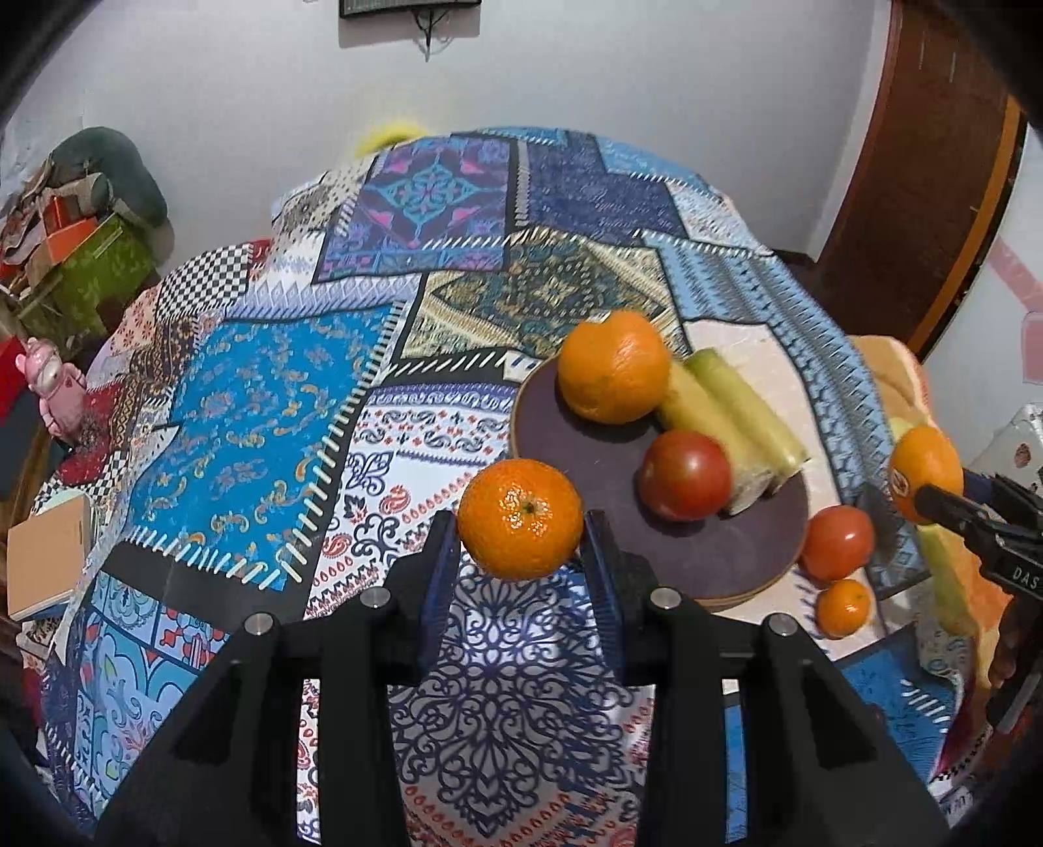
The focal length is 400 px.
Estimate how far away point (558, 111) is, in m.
1.030
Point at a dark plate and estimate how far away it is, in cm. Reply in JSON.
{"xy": [718, 559], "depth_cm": 18.3}
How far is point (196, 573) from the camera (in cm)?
14.9
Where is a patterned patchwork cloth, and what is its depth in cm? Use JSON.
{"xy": [317, 386], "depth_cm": 26.2}
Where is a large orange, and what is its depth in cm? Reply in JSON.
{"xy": [519, 516], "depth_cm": 10.4}
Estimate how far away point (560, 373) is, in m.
0.228
